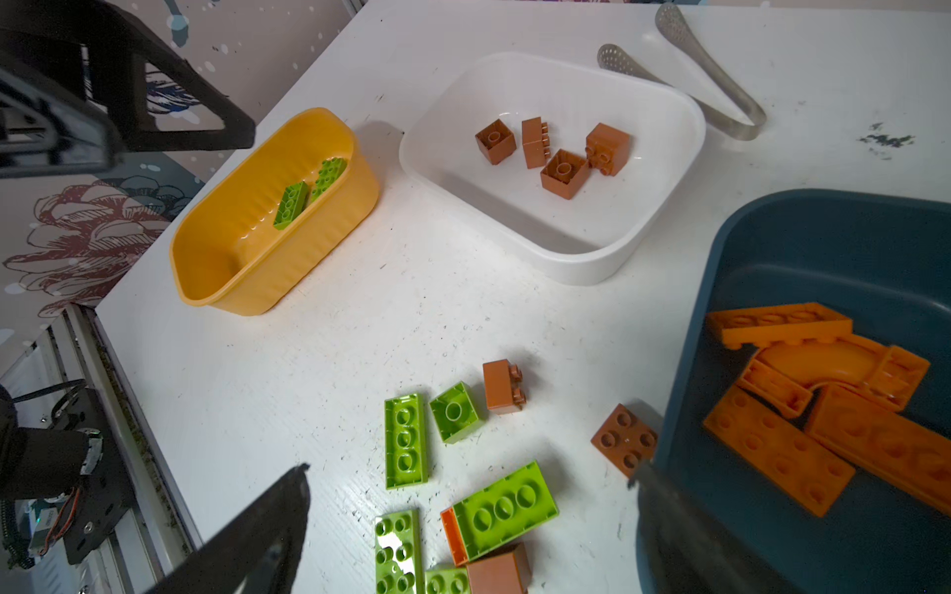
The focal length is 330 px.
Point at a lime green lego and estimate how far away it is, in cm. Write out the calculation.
Position in the image: (500, 512)
Opposite edges: (460, 534), (547, 487)
Size in pixels = √((547 - 460)² + (534 - 487)²) = 99 px
Real size ≈ 6.3 cm
Depth = focal length × real size / size in pixels = 330 × 6.3 / 99 = 21.0 cm
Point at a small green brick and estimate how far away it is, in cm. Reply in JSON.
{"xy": [407, 463], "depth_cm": 26.3}
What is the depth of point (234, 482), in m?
0.32
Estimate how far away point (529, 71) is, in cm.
33.5
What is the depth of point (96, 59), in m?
0.17
